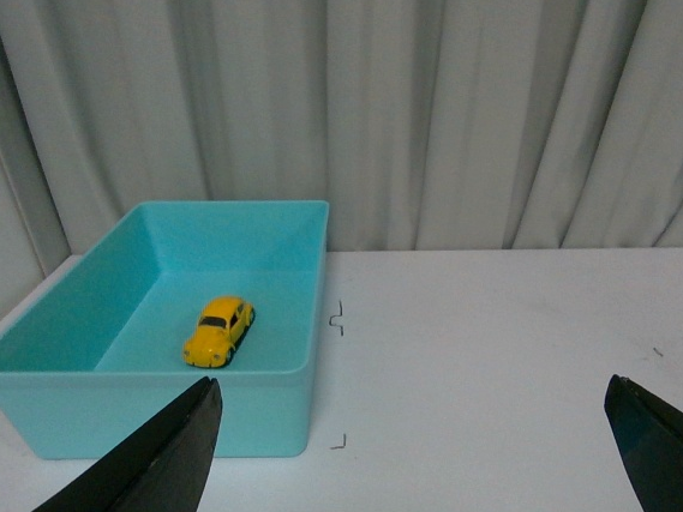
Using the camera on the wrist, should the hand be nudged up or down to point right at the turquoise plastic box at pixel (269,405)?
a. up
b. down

b

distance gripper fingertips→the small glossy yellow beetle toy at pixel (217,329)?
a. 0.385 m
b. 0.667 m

a

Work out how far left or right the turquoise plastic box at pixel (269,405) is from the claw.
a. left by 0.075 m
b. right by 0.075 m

a

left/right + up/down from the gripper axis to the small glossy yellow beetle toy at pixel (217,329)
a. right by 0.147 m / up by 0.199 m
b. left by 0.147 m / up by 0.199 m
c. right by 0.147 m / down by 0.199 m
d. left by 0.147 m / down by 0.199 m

d

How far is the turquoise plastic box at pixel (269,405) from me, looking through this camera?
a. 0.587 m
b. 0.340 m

b

